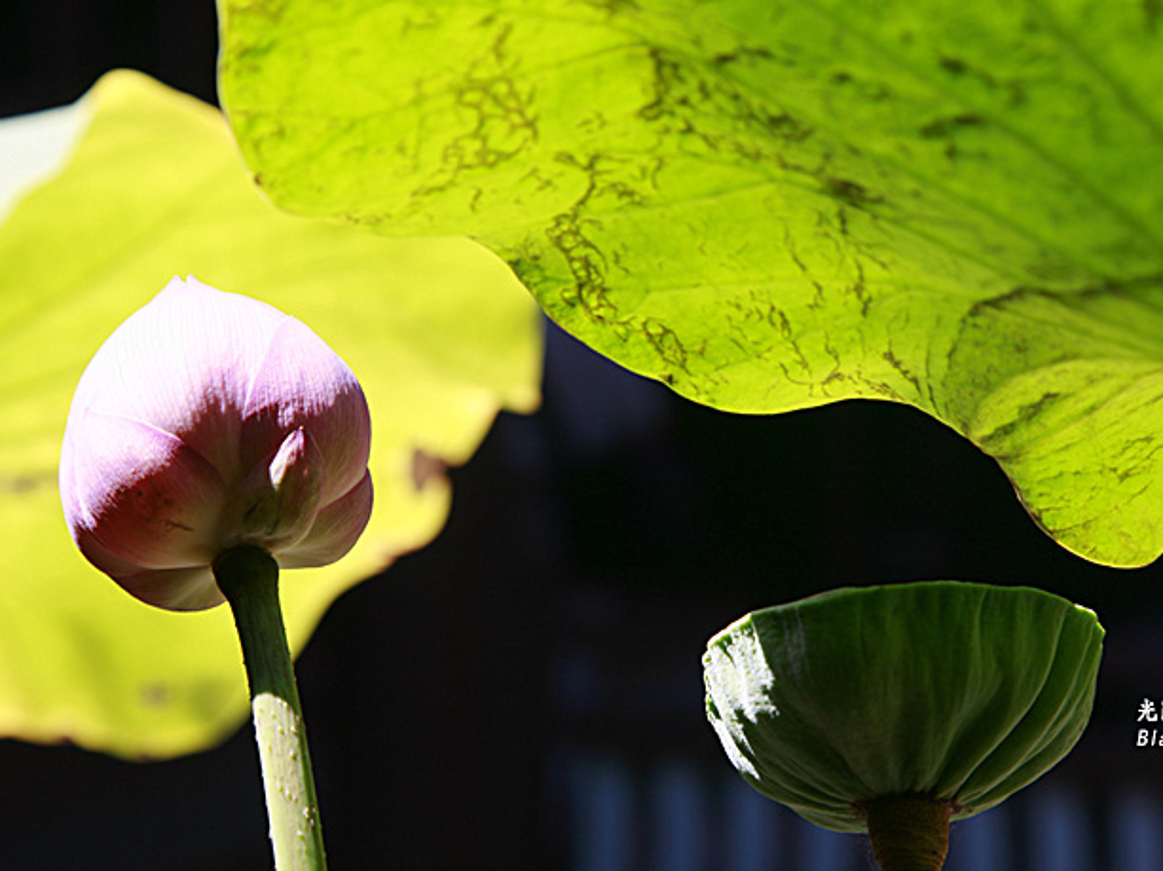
the green lotus seed pod at (902, 697) distance from the pink lotus flower bud at (213, 444):
178 mm
the green lotus seed pod estimated length:
98 mm
the pink lotus flower bud_width:
75 mm
measured depth of the green lotus seed pod:
483 mm
